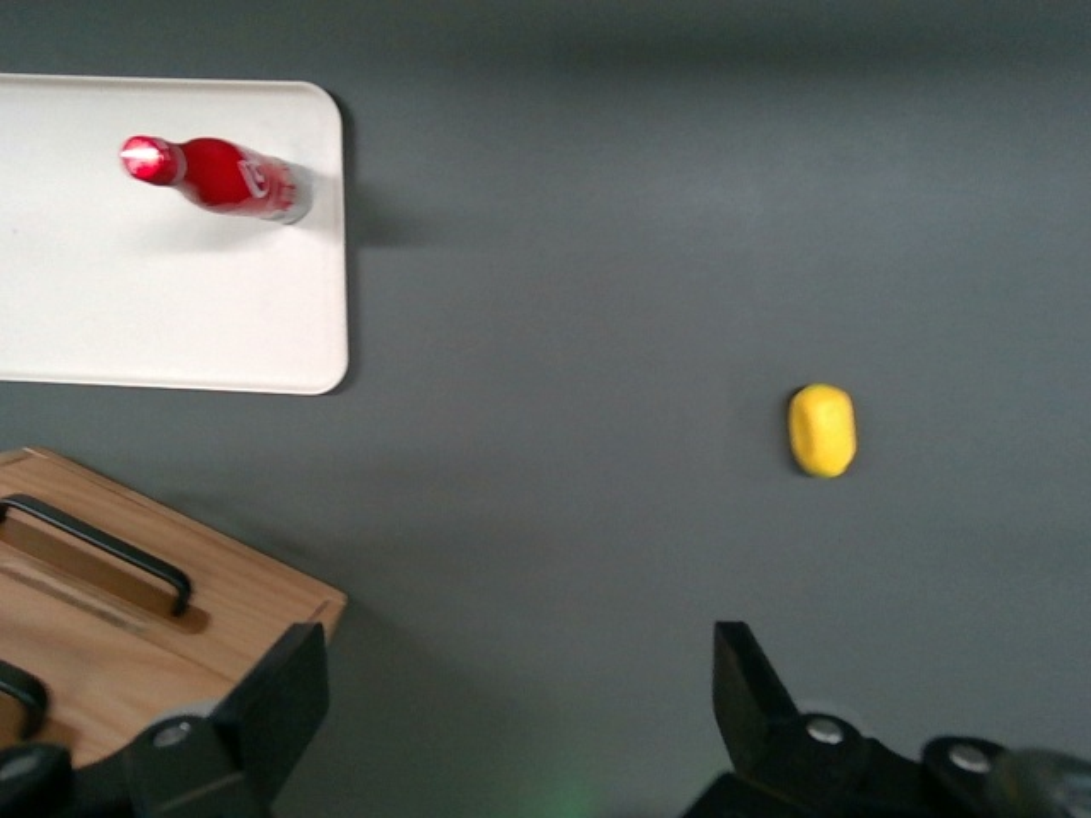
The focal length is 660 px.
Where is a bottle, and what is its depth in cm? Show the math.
Position in the image: (219, 176)
Endpoints: (204, 206), (226, 140)
Size in the image = √((226 − 204)² + (206 − 140)²) = 70 px
Real size ≈ 4.8 cm
Depth = focal length × real size ÷ size in the image = 660 × 4.8 ÷ 70 = 45.3 cm
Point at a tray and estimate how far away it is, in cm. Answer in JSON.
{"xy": [154, 307], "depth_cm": 59.3}
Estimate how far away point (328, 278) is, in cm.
58.0
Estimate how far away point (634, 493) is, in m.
0.61
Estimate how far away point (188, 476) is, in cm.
62.4
